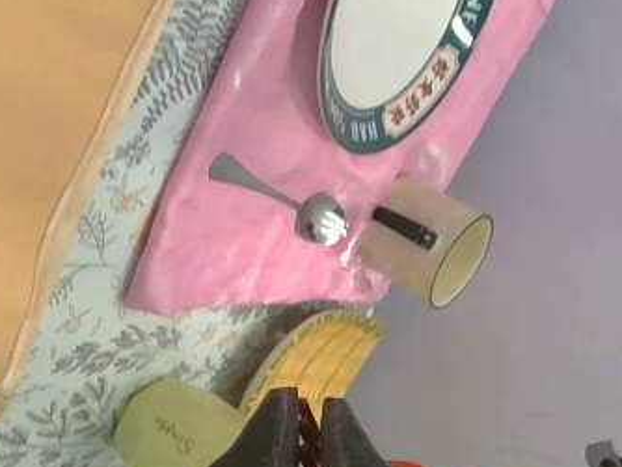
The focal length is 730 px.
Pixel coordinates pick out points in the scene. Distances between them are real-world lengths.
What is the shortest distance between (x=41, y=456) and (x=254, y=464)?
38.6cm

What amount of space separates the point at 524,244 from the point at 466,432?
205mm

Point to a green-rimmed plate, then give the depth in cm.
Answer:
[406, 10], 50.4 cm

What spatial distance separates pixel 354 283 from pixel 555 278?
231mm

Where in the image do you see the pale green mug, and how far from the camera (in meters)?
[174, 428], 0.454 meters

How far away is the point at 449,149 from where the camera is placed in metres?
0.662

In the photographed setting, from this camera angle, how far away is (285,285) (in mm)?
548

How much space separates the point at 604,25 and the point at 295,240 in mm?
407

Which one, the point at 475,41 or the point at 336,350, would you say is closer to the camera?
the point at 475,41

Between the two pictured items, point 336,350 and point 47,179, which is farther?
point 336,350

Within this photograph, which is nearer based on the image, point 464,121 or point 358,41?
point 358,41

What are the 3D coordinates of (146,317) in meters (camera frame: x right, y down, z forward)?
(-0.103, 0.053, 0.454)

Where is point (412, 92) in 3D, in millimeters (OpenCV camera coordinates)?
(75, -103, 554)

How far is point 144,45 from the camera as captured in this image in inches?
13.83

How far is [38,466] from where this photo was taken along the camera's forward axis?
17.31 inches

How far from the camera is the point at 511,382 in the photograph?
28.97 inches

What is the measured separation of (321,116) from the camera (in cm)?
48.5

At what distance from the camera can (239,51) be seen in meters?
0.392

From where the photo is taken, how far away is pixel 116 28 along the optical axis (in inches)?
13.17
